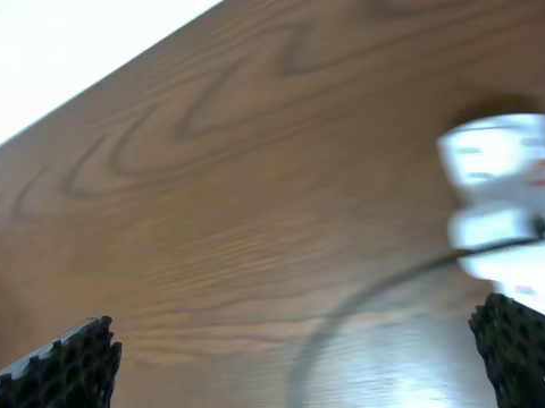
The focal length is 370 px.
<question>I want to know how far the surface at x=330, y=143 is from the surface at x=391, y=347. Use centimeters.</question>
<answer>19.0</answer>
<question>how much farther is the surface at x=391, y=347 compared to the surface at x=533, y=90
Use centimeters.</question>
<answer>5.6</answer>
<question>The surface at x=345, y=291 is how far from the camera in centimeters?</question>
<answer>33.8</answer>
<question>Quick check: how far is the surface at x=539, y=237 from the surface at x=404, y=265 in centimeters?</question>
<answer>11.0</answer>
